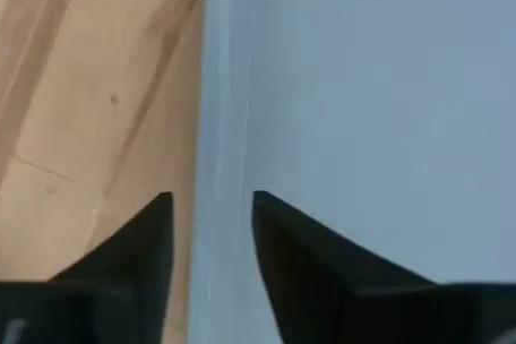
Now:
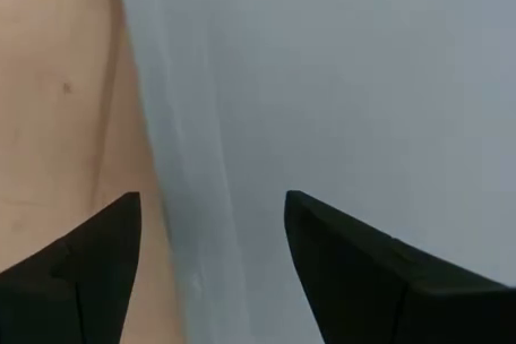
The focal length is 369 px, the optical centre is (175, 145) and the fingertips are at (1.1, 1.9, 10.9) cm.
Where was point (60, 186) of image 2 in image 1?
[89, 168]
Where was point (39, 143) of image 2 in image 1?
[81, 134]
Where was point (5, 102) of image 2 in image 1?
[64, 97]
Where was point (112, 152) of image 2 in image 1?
[135, 154]
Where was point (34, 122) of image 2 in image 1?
[82, 118]
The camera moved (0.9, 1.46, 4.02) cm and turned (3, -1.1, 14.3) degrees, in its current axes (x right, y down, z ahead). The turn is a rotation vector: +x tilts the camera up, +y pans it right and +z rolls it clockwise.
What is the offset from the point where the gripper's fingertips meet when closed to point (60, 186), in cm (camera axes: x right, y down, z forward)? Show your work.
Match in image 1: (89, 168)
Lens distortion: small
Without the rotation = (89, 168) rotated by (-3, 1.1, -14.3) degrees = (107, 207)
Disparity in x = 107 − 60 = 47 px
Pixels from centre = 107 − 175 = -68 px
Depth = (focal length × move right − pixels from centre × move ahead) / disparity = (369 × 0.9 − (-68) × 4.02) / 47 = (332.1 − (-273.36)) / 47 = 605.46 / 47 = 12.9 cm
Right of the camera = (x − centre x) × depth / focal length = (60 − 175) × 12.9 / 369 = -4.0 cm
Down from the camera = (y − centre y) × depth / focal length = (186 − 145) × 12.9 / 369 = 1.4 cm
From the fingertips = (right, down, depth) − fingertips = (-4.0, 1.4, 12.9) − (1.1, 1.9, 10.9) = (-5.1, -0.5, 2.0) cm
Would the fingertips close on that exact spot? no
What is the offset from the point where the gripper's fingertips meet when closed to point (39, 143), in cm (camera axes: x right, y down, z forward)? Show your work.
Match in image 1: (81, 134)
Lens distortion: small
Without the rotation = (81, 134) rotated by (-3, 1.1, -14.3) degrees = (91, 176)
Disparity in x = 91 − 39 = 52 px
Pixels from centre = 91 − 175 = -84 px
Depth = (focal length × move right − pixels from centre × move ahead) / disparity = (369 × 0.9 − (-84) × 4.02) / 52 = (332.1 − (-337.68)) / 52 = 669.78 / 52 = 12.9 cm
Right of the camera = (x − centre x) × depth / focal length = (39 − 175) × 12.9 / 369 = -4.8 cm
Down from the camera = (y − centre y) × depth / focal length = (143 − 145) × 12.9 / 369 = -0.1 cm
From the fingertips = (right, down, depth) − fingertips = (-4.8, -0.1, 12.9) − (1.1, 1.9, 10.9) = (-5.9, -2.0, 2.0) cm
Would the fingertips close on that exact spot? no
